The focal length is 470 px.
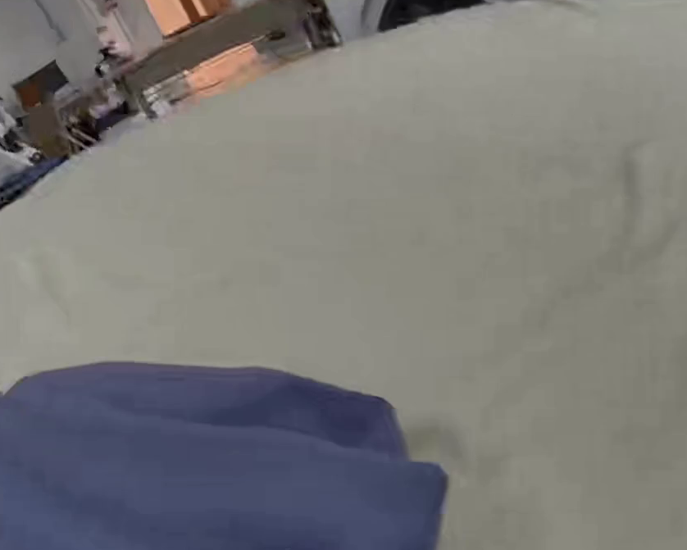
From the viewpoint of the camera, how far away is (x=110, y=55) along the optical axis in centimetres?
334.8

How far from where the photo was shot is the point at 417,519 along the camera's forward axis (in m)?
0.12

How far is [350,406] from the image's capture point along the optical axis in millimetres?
170

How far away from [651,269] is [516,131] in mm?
174

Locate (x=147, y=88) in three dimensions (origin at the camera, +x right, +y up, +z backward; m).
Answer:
(-0.754, 0.780, -1.691)

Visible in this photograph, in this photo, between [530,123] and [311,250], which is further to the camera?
[530,123]

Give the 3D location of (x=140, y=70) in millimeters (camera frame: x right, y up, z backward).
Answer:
(-699, 767, -1493)

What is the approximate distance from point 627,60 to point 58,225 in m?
0.72

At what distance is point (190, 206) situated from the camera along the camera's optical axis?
0.41 meters

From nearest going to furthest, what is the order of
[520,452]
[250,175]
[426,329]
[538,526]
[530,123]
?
[538,526] → [520,452] → [426,329] → [530,123] → [250,175]

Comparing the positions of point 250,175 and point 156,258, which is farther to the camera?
point 250,175

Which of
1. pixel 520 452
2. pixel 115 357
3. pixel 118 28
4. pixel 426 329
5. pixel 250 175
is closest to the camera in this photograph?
pixel 520 452

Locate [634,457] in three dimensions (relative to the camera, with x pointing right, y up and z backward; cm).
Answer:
(9.3, -5.2, -12.1)

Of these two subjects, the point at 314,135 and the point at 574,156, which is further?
the point at 314,135

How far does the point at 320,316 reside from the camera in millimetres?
222

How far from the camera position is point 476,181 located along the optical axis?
0.28m

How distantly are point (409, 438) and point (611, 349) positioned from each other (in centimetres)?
8.3

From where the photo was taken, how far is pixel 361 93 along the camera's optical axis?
52.6 cm

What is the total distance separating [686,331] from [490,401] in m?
0.09

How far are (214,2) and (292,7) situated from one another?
5204 mm

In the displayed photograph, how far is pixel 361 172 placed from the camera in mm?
340

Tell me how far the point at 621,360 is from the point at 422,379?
0.251 feet

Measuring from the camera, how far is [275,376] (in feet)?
0.61
